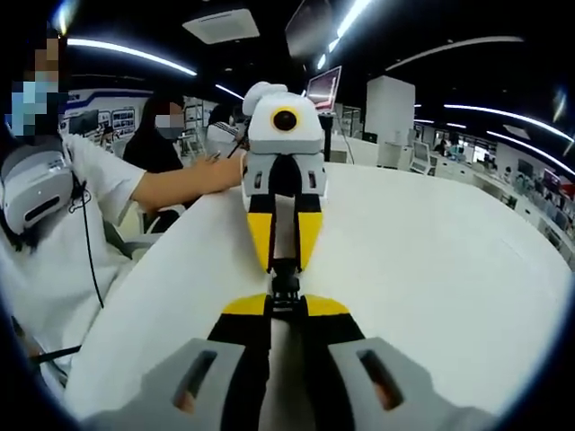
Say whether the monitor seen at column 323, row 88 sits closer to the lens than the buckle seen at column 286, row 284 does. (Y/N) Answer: N
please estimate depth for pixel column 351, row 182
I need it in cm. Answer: About 41.3 cm.
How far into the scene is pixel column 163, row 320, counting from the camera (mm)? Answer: I'd estimate 101 mm.
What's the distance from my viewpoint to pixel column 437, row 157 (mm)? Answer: 2332 mm, roughly.
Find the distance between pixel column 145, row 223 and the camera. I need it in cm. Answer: Looks like 72.6 cm.
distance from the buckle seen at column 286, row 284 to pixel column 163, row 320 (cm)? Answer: Just about 9.9 cm.
